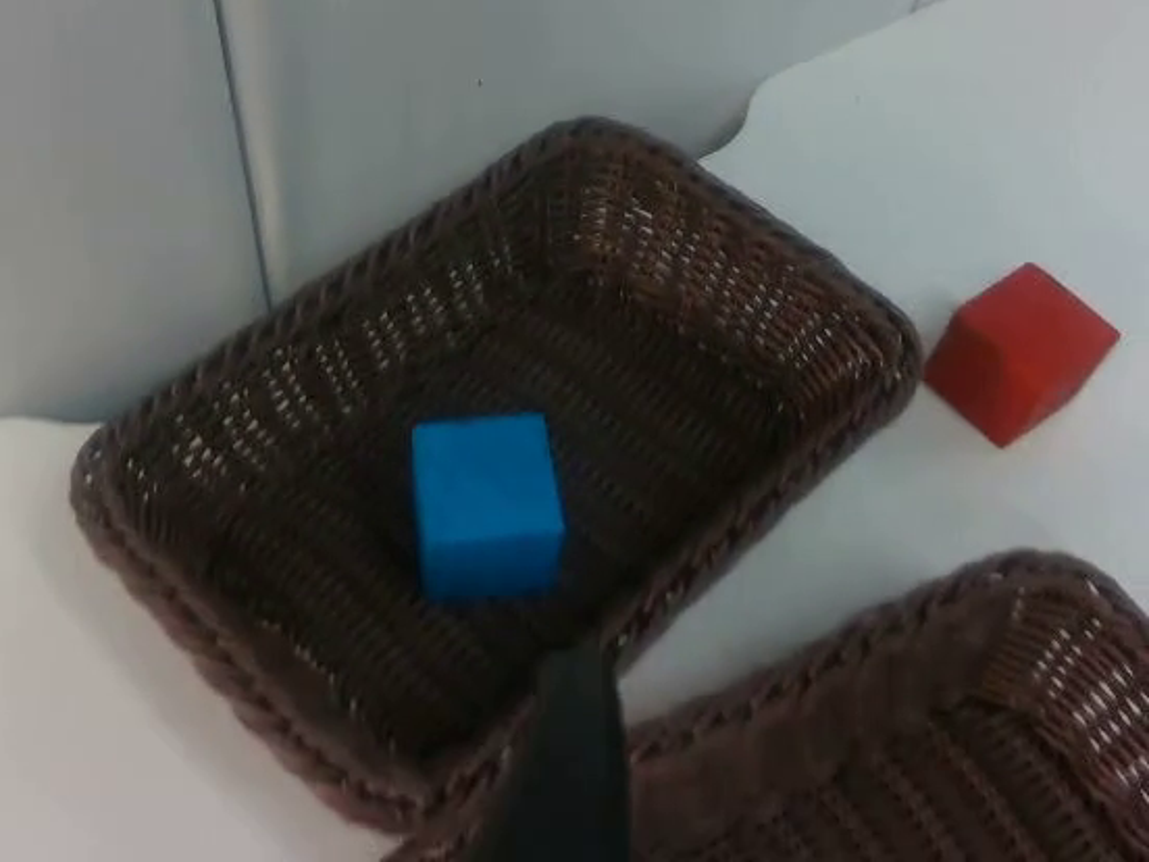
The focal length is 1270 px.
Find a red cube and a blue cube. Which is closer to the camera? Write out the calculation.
Red cube: pixel (1020, 346), depth ≈ 52.6 cm
Blue cube: pixel (486, 477), depth ≈ 45.4 cm
Compare the depths: 45.4 < 52.6
Closer to the camera: blue cube
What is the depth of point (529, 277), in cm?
57.2
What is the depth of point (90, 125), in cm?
46.0
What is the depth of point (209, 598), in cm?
42.6
